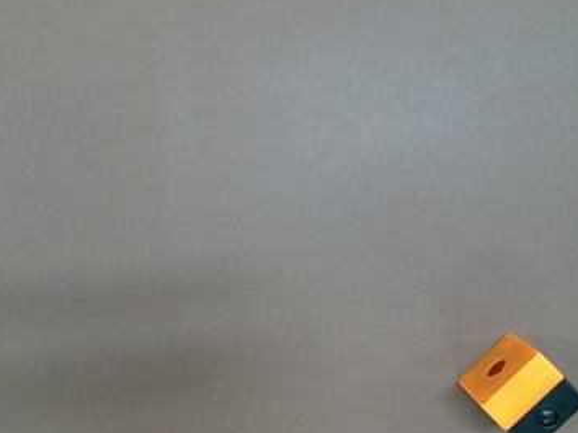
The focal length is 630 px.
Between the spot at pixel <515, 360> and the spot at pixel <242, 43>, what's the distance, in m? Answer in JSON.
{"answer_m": 0.389}
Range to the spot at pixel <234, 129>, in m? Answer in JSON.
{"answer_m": 0.614}
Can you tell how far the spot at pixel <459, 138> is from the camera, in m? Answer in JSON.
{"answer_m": 0.618}
